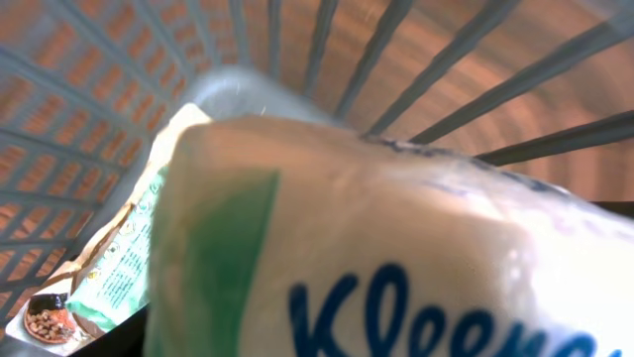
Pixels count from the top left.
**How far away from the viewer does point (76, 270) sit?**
25.6 centimetres

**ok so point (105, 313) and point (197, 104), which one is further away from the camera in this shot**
point (197, 104)

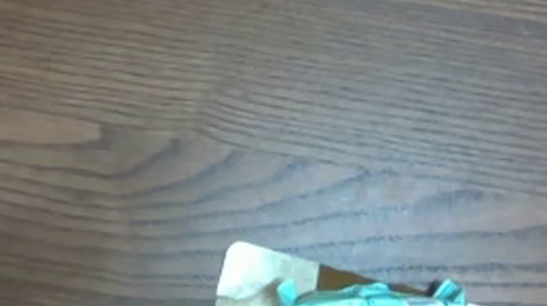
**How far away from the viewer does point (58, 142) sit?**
33.5 centimetres

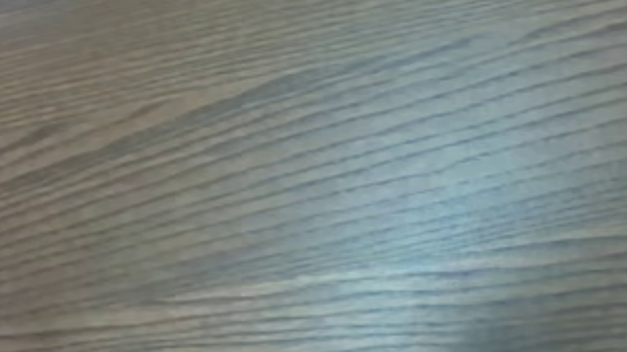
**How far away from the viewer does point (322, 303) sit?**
38.1 centimetres

